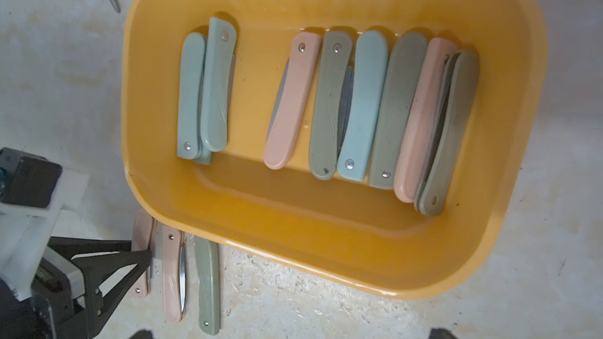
* **L/R offset from the gripper to the shallow yellow plastic storage box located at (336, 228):** right 0.032 m
* **remaining fingertip advance to the shallow yellow plastic storage box:** 0.115 m
